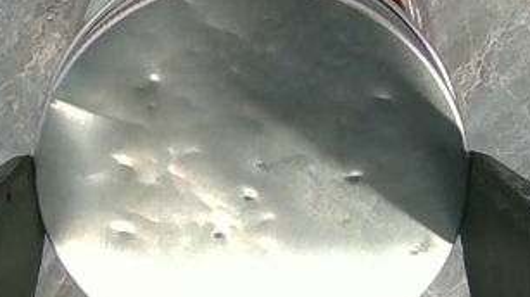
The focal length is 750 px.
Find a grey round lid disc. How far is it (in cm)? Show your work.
Position in the image: (252, 157)
Edge pixels: (38, 171), (466, 171)
Apparent size = 466 - 38 = 428 px
Real size ≈ 7.9 cm
Distance = focal length × real size / apparent size = 750 × 7.9 / 428 = 13.8 cm
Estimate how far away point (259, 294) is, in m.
0.147
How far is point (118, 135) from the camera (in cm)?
13.5
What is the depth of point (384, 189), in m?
0.139
